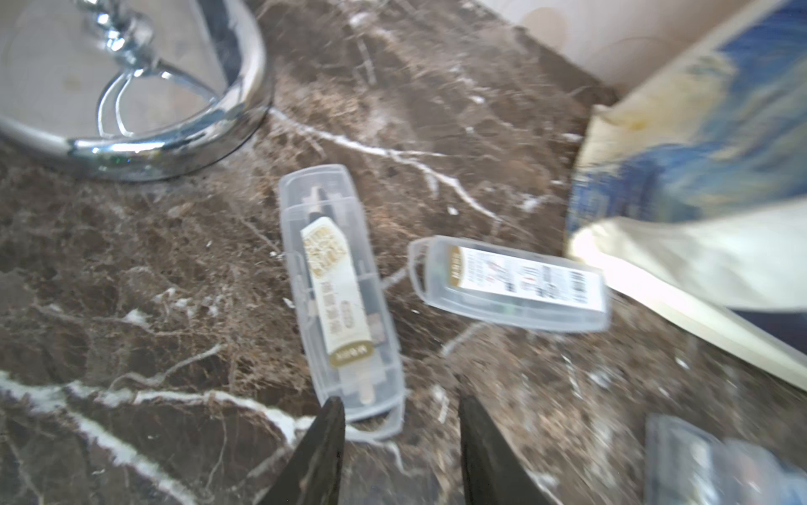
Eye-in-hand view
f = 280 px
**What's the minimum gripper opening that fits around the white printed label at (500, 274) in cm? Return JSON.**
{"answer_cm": 2.4}

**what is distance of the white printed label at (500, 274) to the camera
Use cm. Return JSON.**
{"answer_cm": 17.4}

